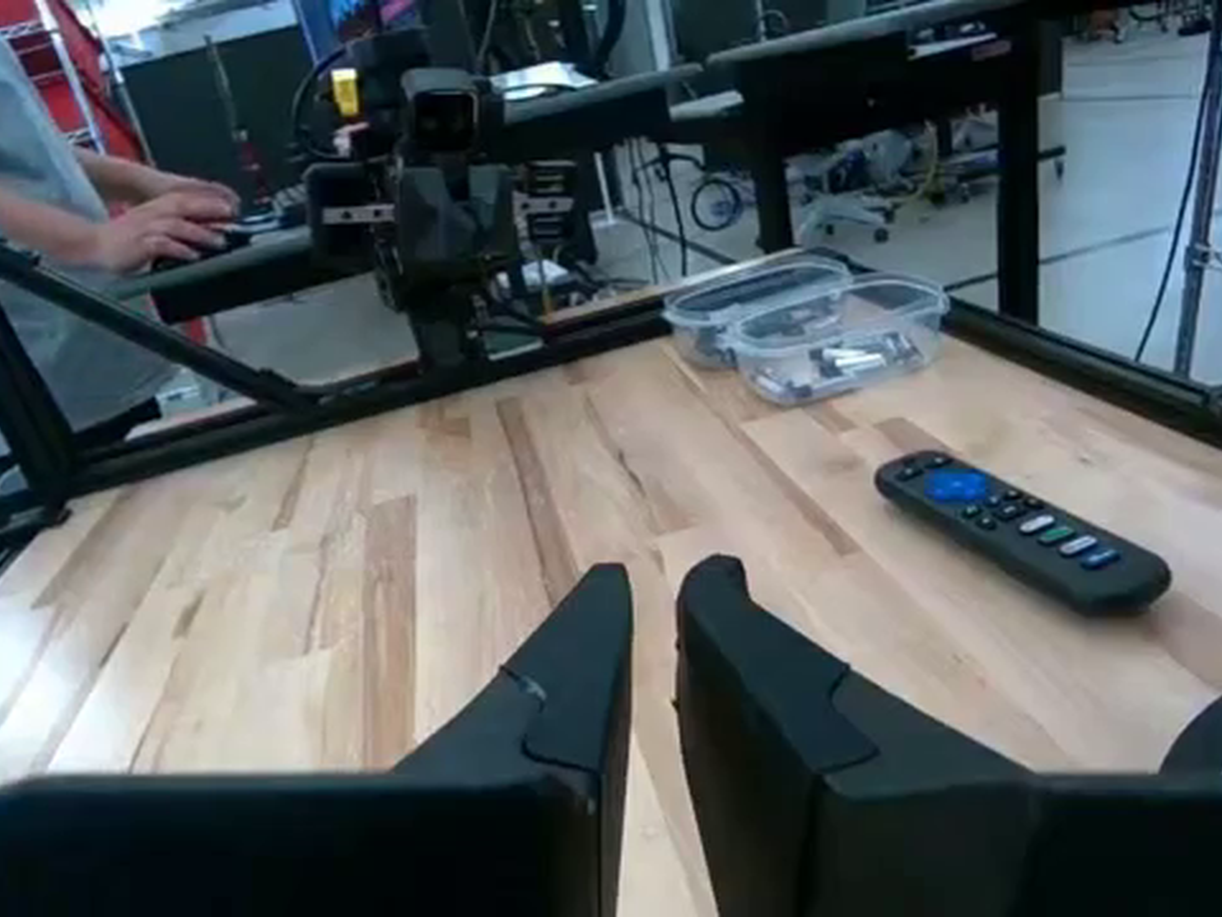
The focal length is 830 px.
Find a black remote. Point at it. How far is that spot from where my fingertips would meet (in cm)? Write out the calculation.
Where the fingertips would meet: pixel (649, 598), depth ~ 10.9 cm
Black remote: pixel (1073, 561), depth ~ 32.1 cm
Forward = object depth - fingertip depth = 32.1 - 10.9 = 21.2 cm
Right of the fingertips ~ 18.7 cm
Down from the fingertips ~ 2.2 cm
Distance = sqrt(forward**2 + right**2 + down**2) = sqrt(21.2**2 + 18.7**2 + 2.2**2) = 28.4 cm
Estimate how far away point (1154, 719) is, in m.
0.271
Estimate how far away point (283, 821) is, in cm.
3.4
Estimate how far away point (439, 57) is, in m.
0.648
